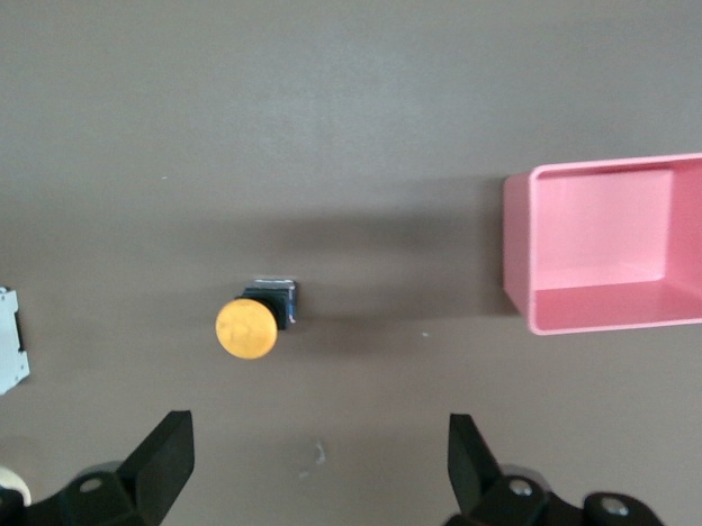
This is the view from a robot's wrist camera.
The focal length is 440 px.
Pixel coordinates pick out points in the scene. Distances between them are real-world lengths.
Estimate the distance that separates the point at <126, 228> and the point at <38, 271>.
81 mm.

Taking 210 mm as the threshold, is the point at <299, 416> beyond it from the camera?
Yes.

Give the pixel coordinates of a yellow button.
<245, 328>

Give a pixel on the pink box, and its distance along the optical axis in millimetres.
<606, 245>, 339 mm

